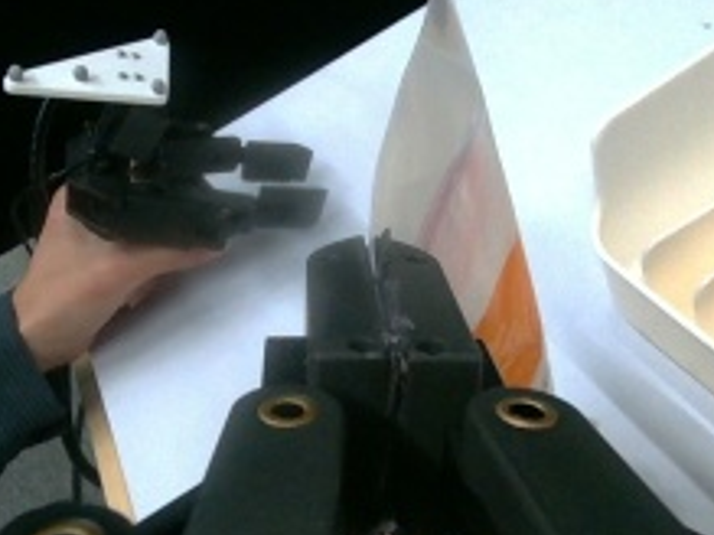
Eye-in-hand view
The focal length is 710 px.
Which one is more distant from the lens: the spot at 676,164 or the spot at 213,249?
I'd go with the spot at 213,249.
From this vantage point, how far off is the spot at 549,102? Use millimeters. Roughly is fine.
444 millimeters from the camera.
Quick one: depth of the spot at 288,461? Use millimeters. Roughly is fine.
I'd estimate 64 millimeters.
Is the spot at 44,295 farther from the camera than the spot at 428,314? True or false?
True
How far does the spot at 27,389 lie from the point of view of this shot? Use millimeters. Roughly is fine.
About 372 millimeters.
